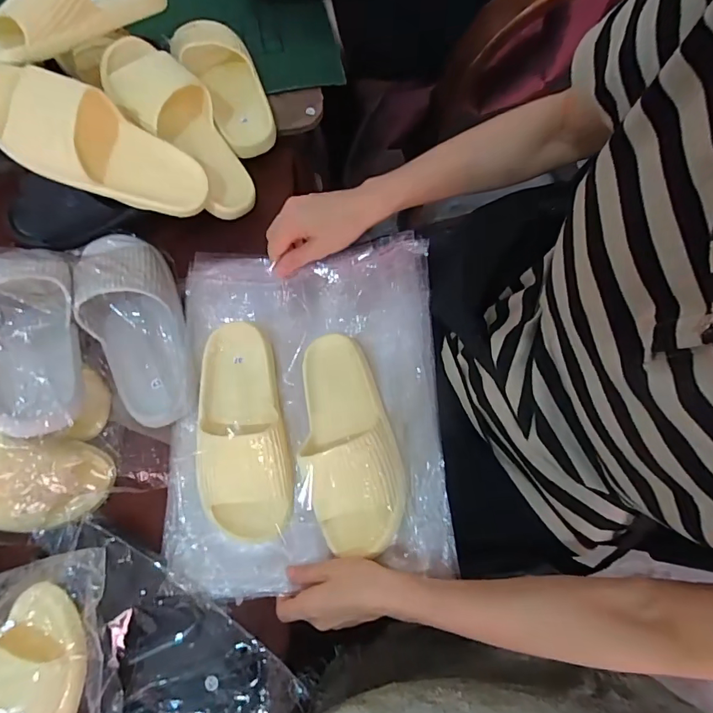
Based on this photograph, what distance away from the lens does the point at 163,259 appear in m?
0.593

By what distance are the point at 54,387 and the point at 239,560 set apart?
10.33 inches

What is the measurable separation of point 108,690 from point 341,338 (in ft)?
1.378

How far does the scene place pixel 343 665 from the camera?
0.489m

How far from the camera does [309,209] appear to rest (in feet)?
1.494

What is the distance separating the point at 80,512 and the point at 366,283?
0.423 m

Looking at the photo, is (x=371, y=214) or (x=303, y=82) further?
(x=303, y=82)

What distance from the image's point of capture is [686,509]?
0.279m

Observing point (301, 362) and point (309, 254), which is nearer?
point (309, 254)

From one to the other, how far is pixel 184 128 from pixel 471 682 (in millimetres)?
696

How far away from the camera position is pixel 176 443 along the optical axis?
0.522 meters

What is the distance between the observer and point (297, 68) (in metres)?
0.671

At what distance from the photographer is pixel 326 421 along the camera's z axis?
50.2 centimetres

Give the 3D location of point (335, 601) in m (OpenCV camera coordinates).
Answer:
(-0.021, 0.238, 0.422)

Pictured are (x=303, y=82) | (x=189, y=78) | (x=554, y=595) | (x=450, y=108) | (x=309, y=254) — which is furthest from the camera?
(x=450, y=108)

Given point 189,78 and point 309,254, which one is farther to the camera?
point 189,78

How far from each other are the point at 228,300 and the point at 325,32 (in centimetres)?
48.8

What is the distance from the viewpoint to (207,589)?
0.466 meters

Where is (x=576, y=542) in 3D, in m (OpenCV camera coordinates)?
(0.225, 0.189, 0.443)

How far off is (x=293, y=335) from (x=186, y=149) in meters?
0.285

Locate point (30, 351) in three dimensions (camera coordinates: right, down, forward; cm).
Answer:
(-31.4, -0.5, 41.9)

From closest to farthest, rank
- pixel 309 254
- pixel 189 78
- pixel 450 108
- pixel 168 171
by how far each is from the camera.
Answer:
pixel 309 254
pixel 168 171
pixel 189 78
pixel 450 108

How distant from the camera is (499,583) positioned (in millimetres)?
396
